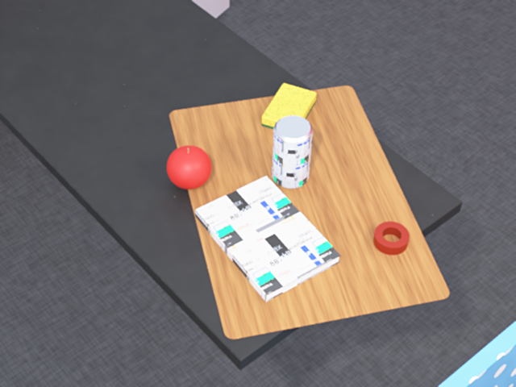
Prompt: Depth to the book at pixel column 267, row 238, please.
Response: Roughly 1.48 metres from the viewpoint.

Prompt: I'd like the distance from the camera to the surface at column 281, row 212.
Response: Maybe 1.52 metres.

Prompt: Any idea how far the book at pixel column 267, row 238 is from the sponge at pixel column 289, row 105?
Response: That's roughly 0.33 metres.

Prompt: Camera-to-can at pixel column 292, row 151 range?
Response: Roughly 1.51 metres from the viewpoint.

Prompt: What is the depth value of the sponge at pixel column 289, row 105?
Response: Its depth is about 1.70 metres.

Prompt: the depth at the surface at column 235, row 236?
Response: 1.48 metres.

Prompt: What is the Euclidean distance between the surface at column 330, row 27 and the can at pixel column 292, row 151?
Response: Around 1.93 metres, point to point.

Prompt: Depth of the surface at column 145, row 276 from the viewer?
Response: Roughly 2.54 metres.

